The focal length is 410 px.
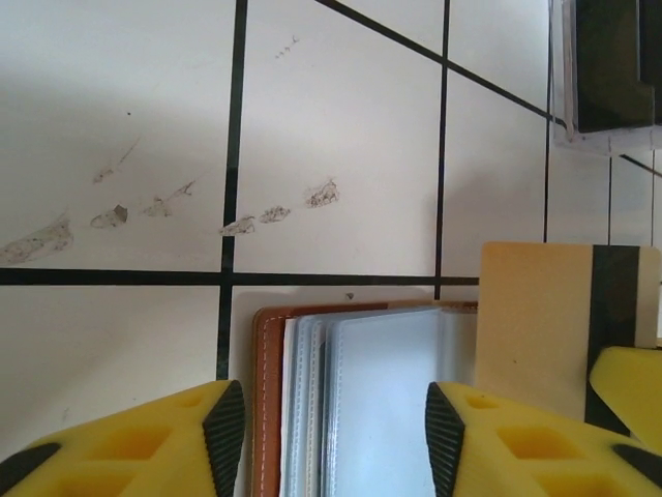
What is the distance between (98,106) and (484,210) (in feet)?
0.563

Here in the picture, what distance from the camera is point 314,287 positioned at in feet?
0.471

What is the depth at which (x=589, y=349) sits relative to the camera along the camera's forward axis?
0.134 metres

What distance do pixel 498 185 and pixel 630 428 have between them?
5.02 inches

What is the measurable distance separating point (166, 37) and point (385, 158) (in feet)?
0.288

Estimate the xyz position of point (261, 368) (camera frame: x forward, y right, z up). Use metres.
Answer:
(0.127, -0.021, -0.036)

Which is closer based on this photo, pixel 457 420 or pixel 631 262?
pixel 457 420

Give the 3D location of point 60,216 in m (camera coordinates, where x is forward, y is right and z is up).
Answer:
(0.098, -0.065, 0.008)

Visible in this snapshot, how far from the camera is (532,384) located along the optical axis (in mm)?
145

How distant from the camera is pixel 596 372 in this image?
0.433 ft

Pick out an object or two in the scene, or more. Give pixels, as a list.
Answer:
- clear box (605, 72)

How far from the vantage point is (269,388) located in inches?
5.05

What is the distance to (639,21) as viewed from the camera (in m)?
0.230

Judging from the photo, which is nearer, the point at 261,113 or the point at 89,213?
the point at 89,213

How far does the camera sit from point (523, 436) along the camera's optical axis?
0.230 feet

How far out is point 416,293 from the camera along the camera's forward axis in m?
0.175

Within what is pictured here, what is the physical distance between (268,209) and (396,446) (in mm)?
102

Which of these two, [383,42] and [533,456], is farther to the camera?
[383,42]
